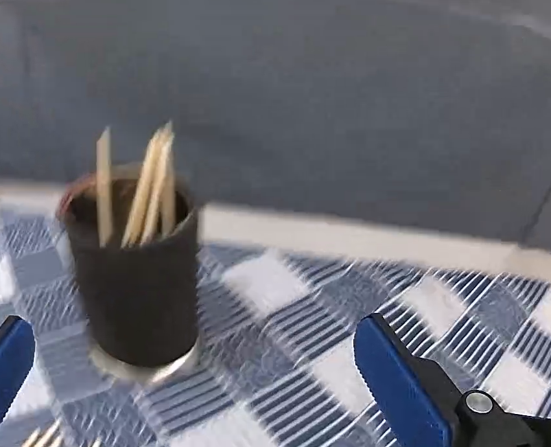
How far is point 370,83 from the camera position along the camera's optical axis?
0.43 meters

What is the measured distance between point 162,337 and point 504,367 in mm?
376

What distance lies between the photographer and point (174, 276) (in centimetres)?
27.2

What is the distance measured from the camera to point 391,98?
438 millimetres

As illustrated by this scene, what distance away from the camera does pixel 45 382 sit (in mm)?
303

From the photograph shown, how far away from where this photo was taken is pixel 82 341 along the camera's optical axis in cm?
35.0

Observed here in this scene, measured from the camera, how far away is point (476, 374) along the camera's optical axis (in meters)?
0.38

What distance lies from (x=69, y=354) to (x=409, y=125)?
45.1 cm

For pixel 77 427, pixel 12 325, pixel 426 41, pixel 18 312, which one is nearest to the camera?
pixel 12 325

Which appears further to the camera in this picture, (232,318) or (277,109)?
(277,109)

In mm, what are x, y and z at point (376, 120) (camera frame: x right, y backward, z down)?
(124, -456, -119)

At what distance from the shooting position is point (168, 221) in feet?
1.03

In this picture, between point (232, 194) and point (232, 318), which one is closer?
point (232, 318)

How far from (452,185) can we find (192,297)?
0.38 m

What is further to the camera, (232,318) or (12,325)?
(232,318)

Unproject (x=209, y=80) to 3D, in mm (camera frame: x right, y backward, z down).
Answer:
(-72, -437, -166)

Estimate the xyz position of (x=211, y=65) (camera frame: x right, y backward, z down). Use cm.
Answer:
(-6.8, -42.7, -18.0)

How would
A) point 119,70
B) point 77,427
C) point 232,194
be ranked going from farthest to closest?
point 232,194
point 119,70
point 77,427

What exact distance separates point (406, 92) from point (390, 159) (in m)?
0.09

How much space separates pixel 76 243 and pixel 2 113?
0.39m

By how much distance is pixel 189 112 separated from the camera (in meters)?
0.46

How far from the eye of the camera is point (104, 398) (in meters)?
0.31

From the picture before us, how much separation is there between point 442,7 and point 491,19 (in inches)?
2.54
